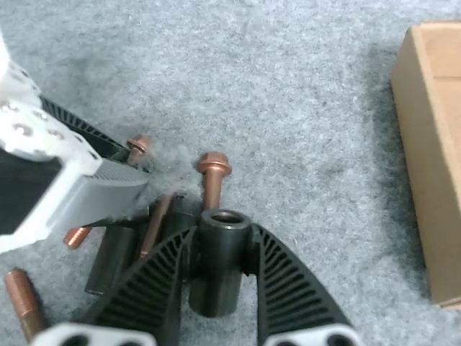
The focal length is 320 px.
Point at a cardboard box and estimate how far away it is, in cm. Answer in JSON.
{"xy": [426, 72], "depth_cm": 16.6}
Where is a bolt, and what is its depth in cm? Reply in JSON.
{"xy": [213, 165], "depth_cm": 17.7}
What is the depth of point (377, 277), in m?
0.16
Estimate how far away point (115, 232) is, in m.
0.16
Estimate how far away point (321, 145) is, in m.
0.19
